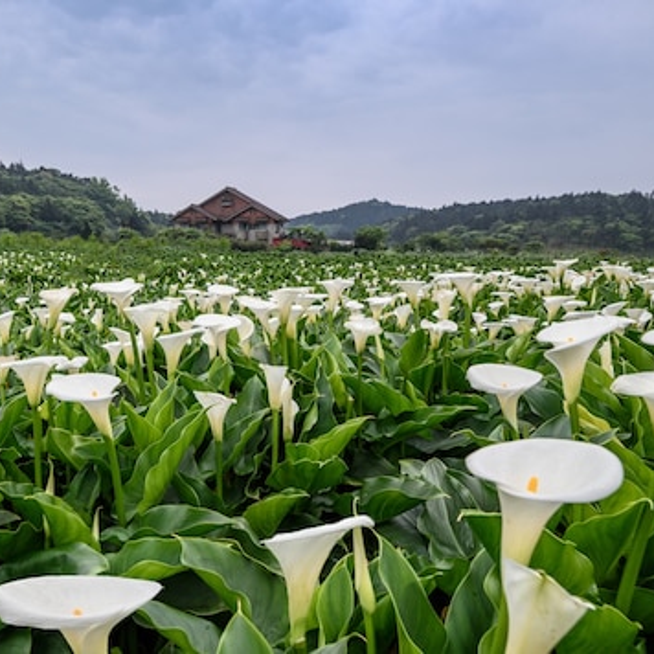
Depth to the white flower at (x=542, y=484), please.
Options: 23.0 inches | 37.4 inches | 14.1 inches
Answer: 23.0 inches
